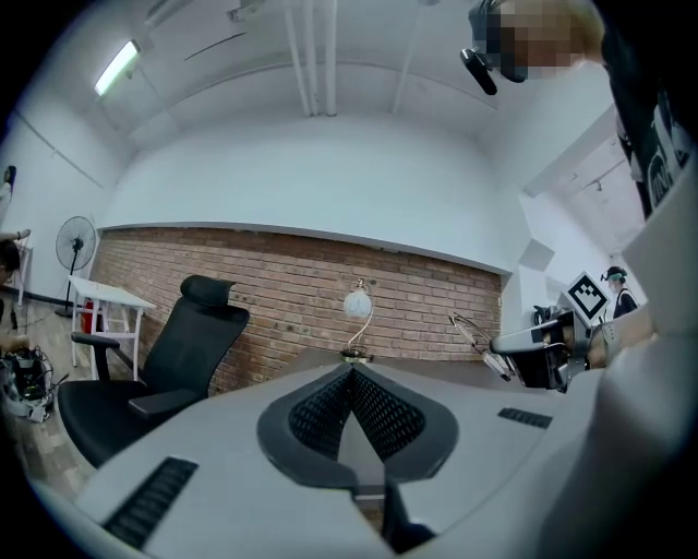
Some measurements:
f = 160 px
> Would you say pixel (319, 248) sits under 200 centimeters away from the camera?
yep
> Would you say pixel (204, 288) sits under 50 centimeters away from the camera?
nope
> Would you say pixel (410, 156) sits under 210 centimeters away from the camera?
yep
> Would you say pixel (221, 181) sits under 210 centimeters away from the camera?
yep
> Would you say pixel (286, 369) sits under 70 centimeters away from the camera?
yep
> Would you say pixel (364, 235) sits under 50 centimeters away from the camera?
nope
